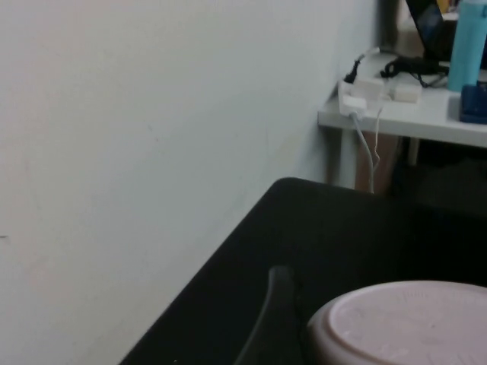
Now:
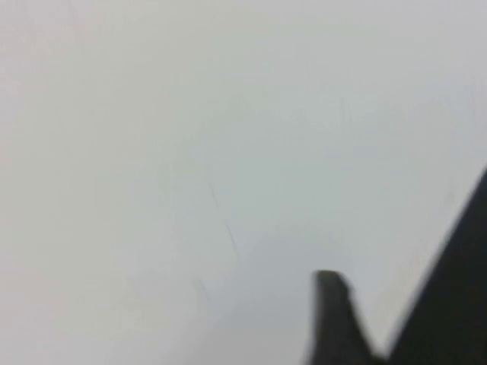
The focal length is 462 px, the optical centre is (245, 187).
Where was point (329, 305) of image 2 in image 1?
on the gripper
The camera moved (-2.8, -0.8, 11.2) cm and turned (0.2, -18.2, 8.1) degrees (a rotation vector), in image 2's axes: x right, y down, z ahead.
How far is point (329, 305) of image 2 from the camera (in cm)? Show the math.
Match in image 1: it moves with the camera, so can't triangulate
Depth by eye ≈ 9.3 cm
